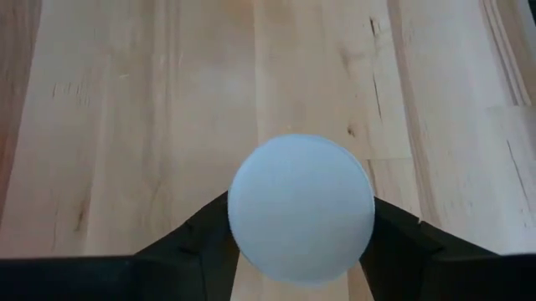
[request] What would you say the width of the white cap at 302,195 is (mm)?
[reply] In reality, the white cap at 302,195 is 44 millimeters wide.
